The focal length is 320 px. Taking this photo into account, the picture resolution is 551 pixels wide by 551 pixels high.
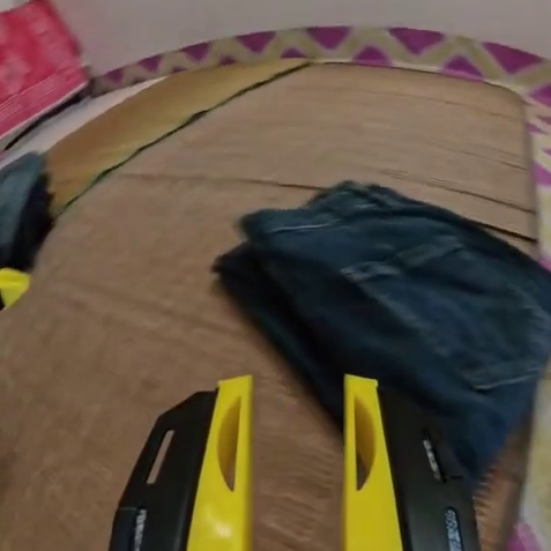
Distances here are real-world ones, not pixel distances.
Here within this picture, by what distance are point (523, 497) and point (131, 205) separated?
0.818m

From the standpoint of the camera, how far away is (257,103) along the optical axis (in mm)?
1104

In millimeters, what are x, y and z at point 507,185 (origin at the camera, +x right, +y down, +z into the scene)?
(446, -212, 555)

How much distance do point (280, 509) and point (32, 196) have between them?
0.823m

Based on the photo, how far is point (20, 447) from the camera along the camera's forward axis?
12.35 inches

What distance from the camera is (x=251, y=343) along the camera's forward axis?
0.362 m

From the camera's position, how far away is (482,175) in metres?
0.585

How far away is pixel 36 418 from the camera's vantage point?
13.42 inches

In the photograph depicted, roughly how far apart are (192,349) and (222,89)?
1.353 metres

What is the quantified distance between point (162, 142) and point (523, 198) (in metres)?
0.947

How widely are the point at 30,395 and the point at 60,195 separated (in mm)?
694

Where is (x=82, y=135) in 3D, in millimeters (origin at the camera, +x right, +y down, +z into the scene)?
(-921, -738, 1429)

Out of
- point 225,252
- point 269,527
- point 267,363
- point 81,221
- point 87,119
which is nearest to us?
point 269,527

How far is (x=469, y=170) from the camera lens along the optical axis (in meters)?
0.602

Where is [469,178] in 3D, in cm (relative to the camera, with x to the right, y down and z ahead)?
(36.7, -21.3, 57.5)

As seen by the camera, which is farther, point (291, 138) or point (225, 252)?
point (291, 138)

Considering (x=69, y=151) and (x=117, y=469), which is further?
(x=69, y=151)

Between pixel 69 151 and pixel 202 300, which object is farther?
pixel 69 151

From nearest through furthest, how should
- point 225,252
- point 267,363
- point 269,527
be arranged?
1. point 269,527
2. point 267,363
3. point 225,252

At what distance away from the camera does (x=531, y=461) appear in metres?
0.211

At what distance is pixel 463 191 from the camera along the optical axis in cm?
54.2

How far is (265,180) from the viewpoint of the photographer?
0.646 meters

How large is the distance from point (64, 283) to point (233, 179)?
1.249ft
